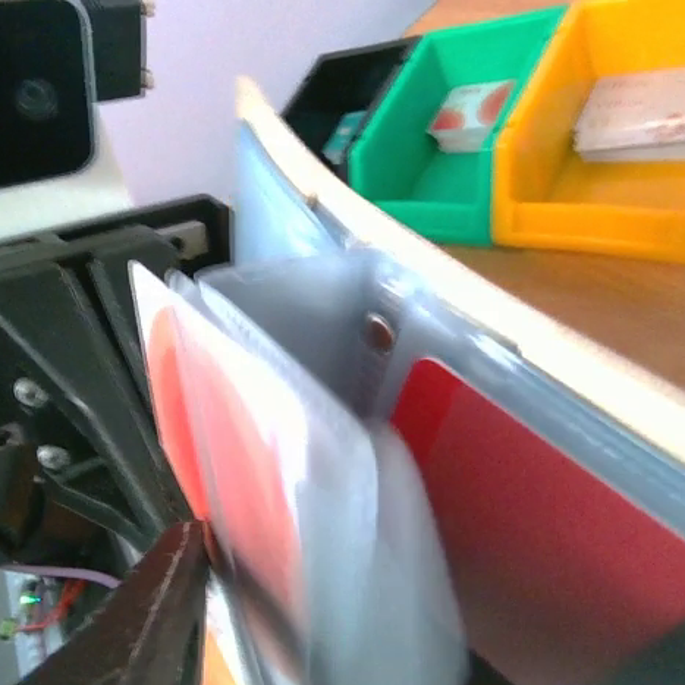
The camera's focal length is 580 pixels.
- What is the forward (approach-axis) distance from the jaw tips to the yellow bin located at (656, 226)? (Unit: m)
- about 0.248 metres
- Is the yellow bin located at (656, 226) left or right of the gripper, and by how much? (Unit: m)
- right: 0.219 metres
